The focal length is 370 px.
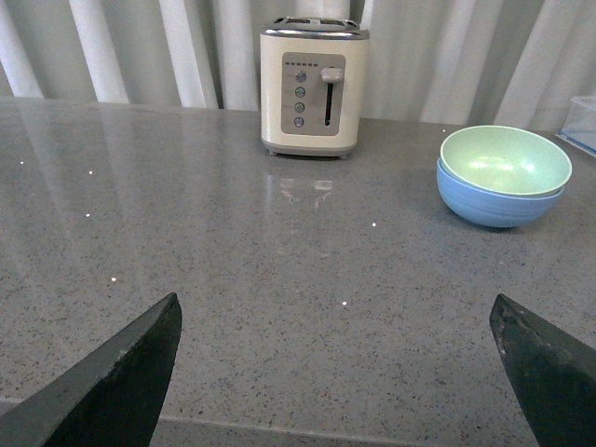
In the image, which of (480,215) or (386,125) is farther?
(386,125)

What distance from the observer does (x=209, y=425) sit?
21.8 cm

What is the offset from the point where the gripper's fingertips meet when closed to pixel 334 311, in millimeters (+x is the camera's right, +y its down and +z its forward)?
(21, 46, 203)

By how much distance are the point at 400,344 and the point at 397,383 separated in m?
0.04

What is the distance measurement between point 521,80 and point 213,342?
74.9 centimetres

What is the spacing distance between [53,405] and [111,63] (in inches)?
33.81

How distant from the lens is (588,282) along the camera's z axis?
351 mm

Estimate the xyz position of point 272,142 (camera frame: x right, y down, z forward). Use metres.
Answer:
(-0.039, -0.132, 0.569)

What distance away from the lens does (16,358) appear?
252 millimetres

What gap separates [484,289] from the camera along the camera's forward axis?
33.6 cm

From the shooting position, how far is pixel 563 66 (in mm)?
705

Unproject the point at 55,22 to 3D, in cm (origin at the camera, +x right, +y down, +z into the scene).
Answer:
(-48.3, -41.2, 73.5)

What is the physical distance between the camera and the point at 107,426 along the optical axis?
6.8 centimetres

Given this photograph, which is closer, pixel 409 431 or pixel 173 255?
pixel 409 431

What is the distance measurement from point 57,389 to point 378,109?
777 millimetres

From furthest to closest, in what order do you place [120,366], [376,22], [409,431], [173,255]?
[376,22] → [173,255] → [409,431] → [120,366]

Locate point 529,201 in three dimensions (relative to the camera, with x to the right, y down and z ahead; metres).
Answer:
(0.238, -0.028, 0.379)

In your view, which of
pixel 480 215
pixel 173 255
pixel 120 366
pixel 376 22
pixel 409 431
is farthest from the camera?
pixel 376 22

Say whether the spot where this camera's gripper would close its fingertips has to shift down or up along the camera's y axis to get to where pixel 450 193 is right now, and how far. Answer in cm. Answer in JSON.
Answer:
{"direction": "up", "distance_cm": 6.2}

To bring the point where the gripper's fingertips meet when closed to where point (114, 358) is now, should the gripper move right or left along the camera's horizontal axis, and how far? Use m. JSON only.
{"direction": "left", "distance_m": 0.045}

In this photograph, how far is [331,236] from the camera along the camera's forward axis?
0.40 metres

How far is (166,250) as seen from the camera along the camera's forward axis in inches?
14.54

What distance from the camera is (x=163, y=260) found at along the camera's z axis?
0.36 m

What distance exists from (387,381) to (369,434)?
41 mm

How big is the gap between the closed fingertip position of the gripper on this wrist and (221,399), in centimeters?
16.6

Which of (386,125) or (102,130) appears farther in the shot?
(386,125)

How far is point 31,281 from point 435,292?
14.00 inches
